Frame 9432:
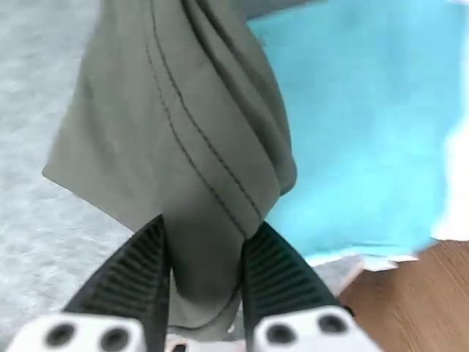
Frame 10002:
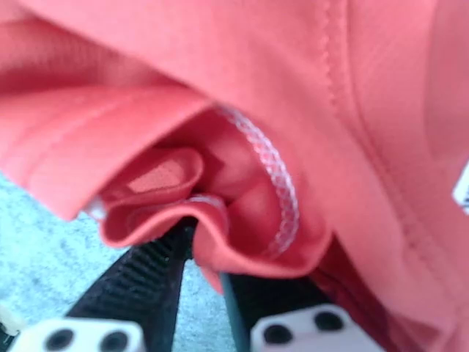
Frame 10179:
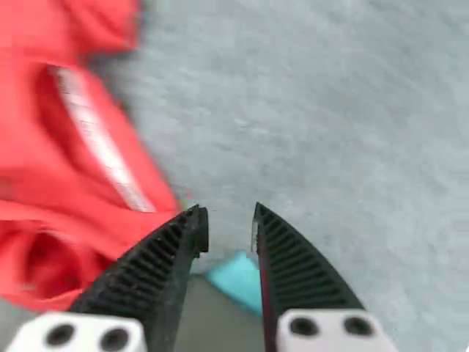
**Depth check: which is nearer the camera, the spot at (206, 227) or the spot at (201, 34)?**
The spot at (206, 227).

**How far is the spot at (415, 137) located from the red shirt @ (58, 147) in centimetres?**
Just about 26.0 cm.

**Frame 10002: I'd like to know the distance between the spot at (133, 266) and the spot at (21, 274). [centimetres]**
roughly 8.8 cm

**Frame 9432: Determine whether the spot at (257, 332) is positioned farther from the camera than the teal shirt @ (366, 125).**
nope

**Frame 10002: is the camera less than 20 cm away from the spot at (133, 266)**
yep

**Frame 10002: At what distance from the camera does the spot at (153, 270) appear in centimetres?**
Somewhere near 9.4 cm.

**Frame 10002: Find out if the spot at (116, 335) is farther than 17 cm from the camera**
nope

